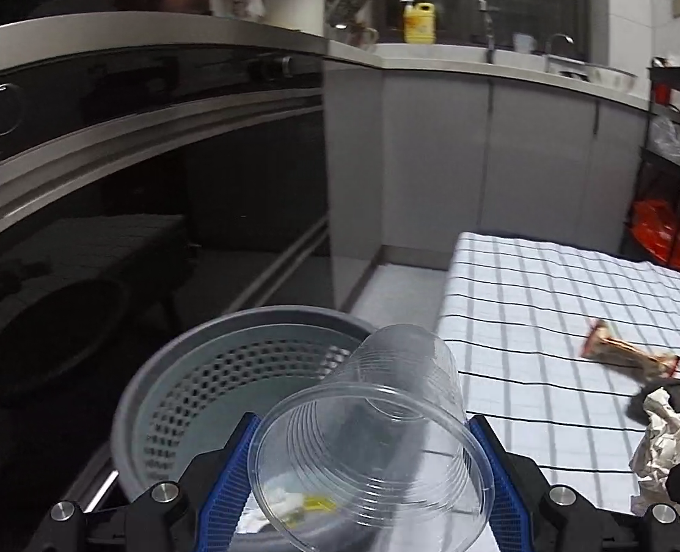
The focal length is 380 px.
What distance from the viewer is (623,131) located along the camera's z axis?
35.02 inches

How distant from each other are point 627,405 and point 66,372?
542mm

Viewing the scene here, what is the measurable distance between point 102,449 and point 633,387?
565 millimetres

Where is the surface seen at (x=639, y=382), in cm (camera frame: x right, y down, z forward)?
(31.1, 10.0, 28.5)

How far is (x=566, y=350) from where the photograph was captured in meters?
0.340

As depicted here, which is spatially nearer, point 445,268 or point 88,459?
point 88,459

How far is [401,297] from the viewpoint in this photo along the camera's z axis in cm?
124.9

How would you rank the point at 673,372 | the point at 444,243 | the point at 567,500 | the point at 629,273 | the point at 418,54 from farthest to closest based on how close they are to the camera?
1. the point at 418,54
2. the point at 444,243
3. the point at 629,273
4. the point at 673,372
5. the point at 567,500

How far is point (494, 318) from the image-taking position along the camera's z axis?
0.400m

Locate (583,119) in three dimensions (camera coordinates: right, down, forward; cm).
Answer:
(75.3, -53.0, 93.7)

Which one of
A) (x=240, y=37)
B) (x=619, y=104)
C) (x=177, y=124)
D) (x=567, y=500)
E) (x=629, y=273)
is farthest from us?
(x=619, y=104)

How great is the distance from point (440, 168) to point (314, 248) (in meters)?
0.625

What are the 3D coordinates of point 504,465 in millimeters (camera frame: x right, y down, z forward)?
(41, 47, 79)

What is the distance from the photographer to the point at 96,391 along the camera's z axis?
0.320 metres

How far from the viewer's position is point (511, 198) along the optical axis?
1.157 m

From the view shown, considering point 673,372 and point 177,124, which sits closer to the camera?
point 673,372

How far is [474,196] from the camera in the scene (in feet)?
3.955

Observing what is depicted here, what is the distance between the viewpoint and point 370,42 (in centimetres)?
153.0

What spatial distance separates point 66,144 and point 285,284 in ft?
1.620

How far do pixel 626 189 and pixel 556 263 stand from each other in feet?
2.656

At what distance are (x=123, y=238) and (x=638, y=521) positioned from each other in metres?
0.424

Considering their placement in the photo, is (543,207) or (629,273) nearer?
(629,273)

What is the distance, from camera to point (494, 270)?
50.1cm
